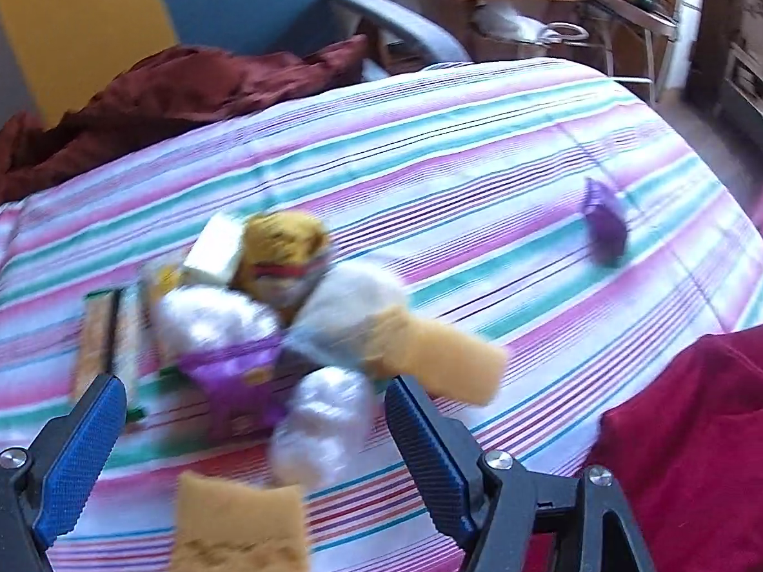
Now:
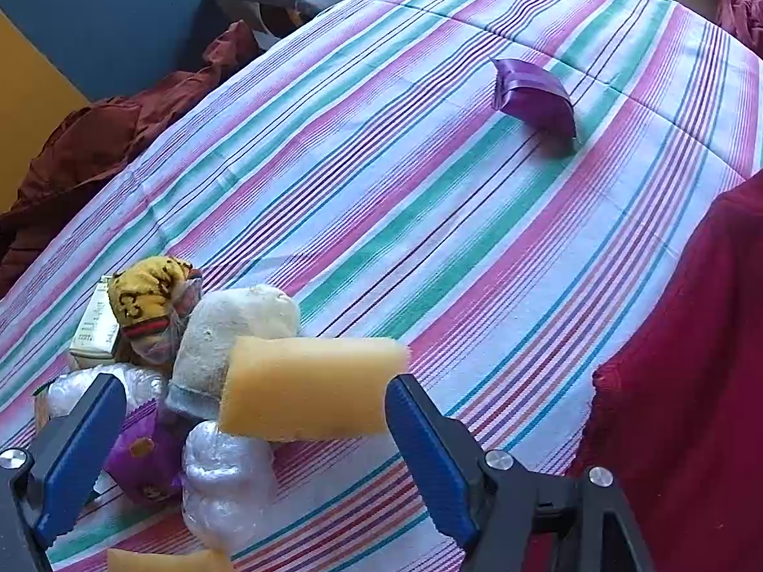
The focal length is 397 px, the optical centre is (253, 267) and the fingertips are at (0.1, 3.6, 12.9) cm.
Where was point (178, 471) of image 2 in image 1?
[275, 409]
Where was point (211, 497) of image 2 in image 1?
[323, 434]
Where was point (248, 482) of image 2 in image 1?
[355, 427]
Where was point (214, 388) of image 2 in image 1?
[344, 341]
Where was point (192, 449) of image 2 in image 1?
[316, 388]
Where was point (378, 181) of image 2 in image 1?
[478, 228]
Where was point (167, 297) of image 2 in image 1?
[308, 252]
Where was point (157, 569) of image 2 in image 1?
[239, 498]
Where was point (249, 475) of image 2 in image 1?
[358, 421]
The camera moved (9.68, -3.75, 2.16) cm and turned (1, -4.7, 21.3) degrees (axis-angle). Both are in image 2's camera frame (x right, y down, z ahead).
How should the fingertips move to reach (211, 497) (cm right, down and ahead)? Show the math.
In image 1: (323, 434)
Lens distortion: too large to triangulate
Estimated depth ≈ 15.8 cm
Right of the camera ≈ -1.9 cm
Down from the camera ≈ 10.4 cm
From the fingertips = (right, down, depth) - fingertips = (-1.9, 10.4, 15.8) - (0.1, 3.6, 12.9) = (-2.0, 6.8, 2.9) cm
Is that point where the fingertips would close? no
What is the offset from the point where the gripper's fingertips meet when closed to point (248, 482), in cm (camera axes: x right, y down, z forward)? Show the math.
In image 1: (355, 427)
Lens distortion: too large to triangulate
Estimated depth ≈ 15.8 cm
Right of the camera ≈ -0.2 cm
Down from the camera ≈ 9.5 cm
From the fingertips = (right, down, depth) - fingertips = (-0.2, 9.5, 15.8) - (0.1, 3.6, 12.9) = (-0.3, 5.9, 2.9) cm
Is that point where the fingertips would close? no
